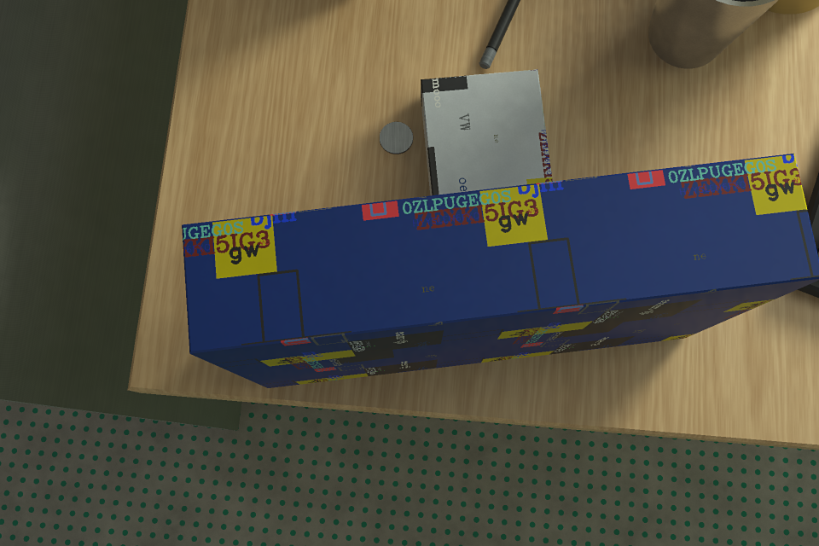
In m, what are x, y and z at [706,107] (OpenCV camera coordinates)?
(0.197, -0.109, 0.547)

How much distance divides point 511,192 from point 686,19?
0.731ft

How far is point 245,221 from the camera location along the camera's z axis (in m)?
0.345

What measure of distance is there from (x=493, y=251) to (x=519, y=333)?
7.0 centimetres

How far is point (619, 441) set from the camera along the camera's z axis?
4.585 feet

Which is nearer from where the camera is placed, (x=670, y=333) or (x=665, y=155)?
(x=670, y=333)

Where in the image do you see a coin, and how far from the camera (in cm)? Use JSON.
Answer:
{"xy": [396, 137], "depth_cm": 54.3}

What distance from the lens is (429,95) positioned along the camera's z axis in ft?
1.713

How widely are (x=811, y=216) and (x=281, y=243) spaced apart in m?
0.352

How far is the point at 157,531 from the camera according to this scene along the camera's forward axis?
1373 millimetres

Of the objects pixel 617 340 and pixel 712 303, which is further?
pixel 617 340

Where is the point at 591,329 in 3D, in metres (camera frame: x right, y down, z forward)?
(0.091, 0.028, 0.415)

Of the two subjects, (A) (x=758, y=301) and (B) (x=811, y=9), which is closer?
(A) (x=758, y=301)

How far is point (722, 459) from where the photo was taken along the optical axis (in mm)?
1390

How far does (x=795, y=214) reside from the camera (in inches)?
13.53

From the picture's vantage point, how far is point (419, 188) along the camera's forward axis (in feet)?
1.762

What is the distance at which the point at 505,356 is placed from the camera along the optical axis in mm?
490

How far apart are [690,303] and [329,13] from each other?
0.329m
